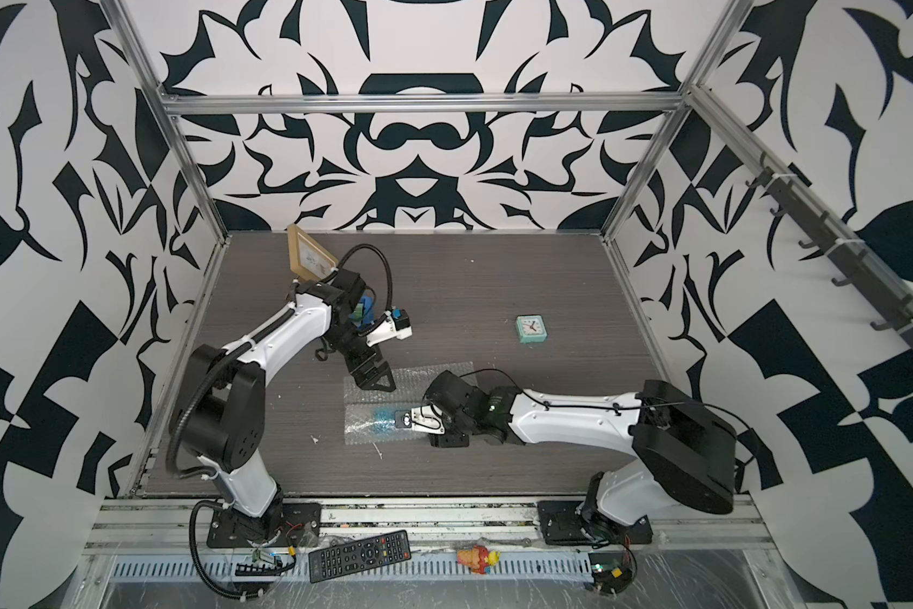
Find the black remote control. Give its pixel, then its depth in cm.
(374, 551), 71.7 cm
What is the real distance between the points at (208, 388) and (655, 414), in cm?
54.9
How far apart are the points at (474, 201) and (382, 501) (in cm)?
81.1
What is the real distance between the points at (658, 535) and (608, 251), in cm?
75.3
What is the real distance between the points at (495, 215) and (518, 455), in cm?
67.2
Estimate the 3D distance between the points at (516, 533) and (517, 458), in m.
0.136
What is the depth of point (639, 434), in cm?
45.3
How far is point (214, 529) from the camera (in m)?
0.747
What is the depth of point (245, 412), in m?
0.457
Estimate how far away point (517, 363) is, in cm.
96.9
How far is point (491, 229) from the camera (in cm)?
126.8
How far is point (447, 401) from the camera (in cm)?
67.6
